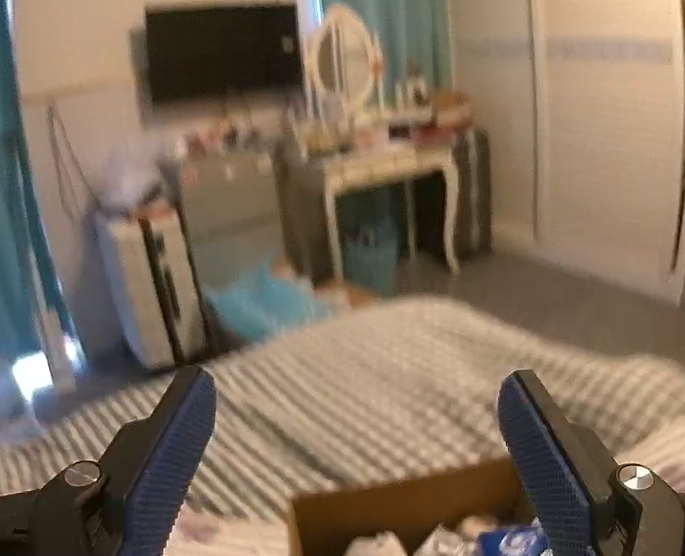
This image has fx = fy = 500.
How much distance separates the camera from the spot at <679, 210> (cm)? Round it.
~180 centimeters
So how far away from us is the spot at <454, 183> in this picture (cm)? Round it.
~237 centimeters
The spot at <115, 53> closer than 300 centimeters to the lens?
Yes
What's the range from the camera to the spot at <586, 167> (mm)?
~2140 millimeters
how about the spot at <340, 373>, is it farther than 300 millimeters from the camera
Yes
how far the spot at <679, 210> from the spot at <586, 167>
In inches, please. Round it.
~20 inches
